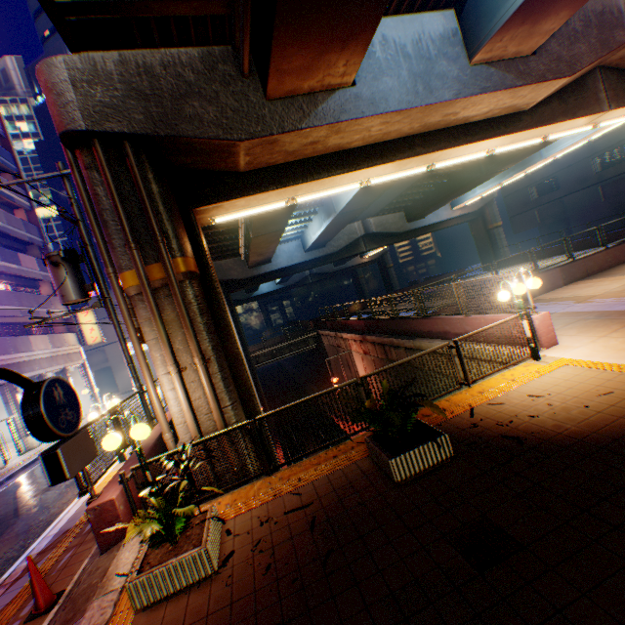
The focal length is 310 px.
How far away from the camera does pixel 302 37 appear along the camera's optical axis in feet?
18.3

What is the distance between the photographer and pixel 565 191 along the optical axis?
36.6m

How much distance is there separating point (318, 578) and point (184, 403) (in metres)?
4.15

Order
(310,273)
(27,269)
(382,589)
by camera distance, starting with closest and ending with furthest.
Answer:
(382,589)
(27,269)
(310,273)

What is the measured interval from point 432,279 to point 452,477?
39.1 metres

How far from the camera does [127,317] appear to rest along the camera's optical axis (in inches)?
278

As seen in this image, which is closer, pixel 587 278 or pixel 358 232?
pixel 587 278

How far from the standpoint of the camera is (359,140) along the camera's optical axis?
8367 millimetres

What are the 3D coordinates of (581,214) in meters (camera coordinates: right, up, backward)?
(30.81, 11.24, -35.78)

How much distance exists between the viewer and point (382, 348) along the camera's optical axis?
700 inches

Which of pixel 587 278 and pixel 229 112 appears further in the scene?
pixel 587 278

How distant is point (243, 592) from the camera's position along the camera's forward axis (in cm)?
383

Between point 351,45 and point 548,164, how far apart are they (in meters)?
44.5

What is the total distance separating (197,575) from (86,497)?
693 centimetres

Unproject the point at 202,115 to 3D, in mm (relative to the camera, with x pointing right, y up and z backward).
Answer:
(-2293, 4108, -6523)

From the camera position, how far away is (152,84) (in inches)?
249

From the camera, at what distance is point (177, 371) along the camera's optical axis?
6.52m

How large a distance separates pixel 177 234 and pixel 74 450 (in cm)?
516

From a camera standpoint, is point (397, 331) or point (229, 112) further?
point (397, 331)

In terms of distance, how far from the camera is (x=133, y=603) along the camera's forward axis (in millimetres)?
3984

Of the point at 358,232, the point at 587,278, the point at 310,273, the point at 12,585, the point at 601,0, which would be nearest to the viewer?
the point at 12,585

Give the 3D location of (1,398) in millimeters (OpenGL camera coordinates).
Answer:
(-25396, -7057, -25516)

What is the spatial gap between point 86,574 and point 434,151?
12.5 meters
